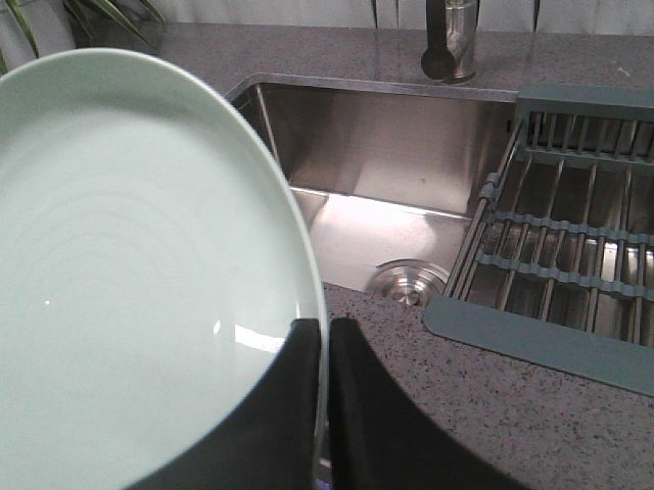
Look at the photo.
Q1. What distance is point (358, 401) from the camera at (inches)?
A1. 3.2 in.

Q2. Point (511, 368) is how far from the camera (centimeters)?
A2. 32.6 cm.

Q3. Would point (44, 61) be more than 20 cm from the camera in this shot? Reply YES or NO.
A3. NO.

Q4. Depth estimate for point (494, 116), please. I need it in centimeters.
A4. 63.2 cm.

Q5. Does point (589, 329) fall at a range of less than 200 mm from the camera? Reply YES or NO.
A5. NO.

